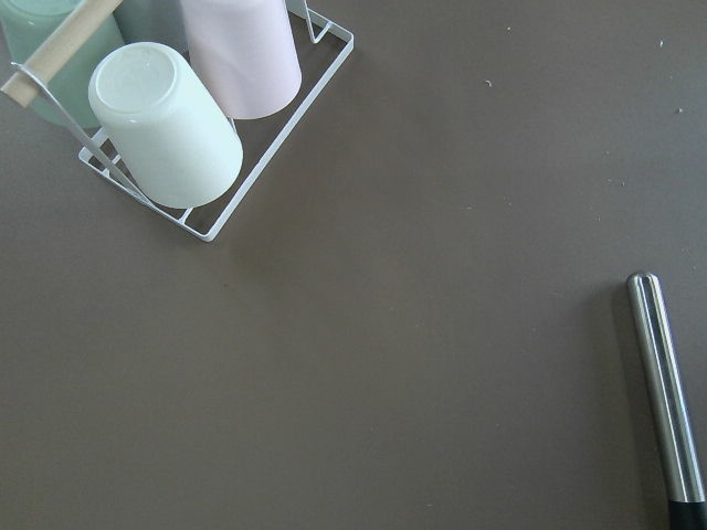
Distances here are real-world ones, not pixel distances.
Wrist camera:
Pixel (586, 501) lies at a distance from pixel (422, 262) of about 21.9 centimetres.
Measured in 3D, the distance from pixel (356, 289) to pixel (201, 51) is 20.7 centimetres.
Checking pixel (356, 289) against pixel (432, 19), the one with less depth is pixel (356, 289).
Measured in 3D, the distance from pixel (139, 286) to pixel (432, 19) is 36.0 centimetres.
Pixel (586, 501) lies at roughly 38.4 centimetres from the camera.
